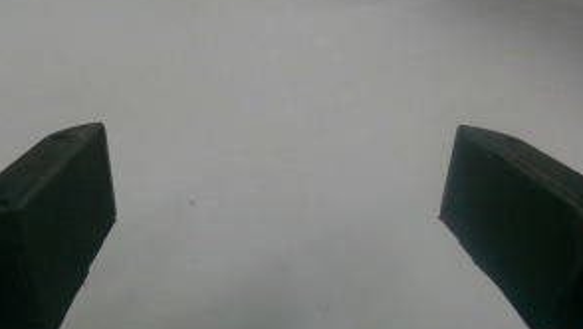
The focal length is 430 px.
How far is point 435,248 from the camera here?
0.168 meters

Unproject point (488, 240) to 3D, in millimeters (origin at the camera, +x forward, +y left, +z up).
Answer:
(91, -40, -16)

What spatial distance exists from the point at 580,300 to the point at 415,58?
0.675ft

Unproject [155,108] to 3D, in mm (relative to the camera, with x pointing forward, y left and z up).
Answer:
(198, 64, 26)

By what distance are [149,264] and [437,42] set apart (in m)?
0.220

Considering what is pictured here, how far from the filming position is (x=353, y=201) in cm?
17.7

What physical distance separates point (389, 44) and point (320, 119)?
0.292ft

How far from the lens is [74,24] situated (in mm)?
236

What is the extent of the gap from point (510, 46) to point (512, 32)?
19 mm

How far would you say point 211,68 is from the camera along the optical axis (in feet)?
0.738

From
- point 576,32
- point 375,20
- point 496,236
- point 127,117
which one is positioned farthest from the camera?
point 576,32

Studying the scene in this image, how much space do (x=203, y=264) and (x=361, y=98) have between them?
124mm

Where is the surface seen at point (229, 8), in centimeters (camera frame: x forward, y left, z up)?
(27.0, 4.0, 9.7)

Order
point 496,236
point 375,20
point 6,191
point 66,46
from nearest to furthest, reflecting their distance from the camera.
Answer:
1. point 6,191
2. point 496,236
3. point 66,46
4. point 375,20

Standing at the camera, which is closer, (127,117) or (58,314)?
(58,314)

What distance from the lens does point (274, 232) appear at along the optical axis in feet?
0.528

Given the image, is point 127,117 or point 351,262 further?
point 127,117

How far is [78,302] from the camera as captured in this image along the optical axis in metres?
0.131

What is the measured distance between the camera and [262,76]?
0.227 meters

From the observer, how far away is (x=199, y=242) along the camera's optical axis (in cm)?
15.3

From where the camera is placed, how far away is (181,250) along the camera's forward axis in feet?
0.491

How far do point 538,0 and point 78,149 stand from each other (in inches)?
14.20
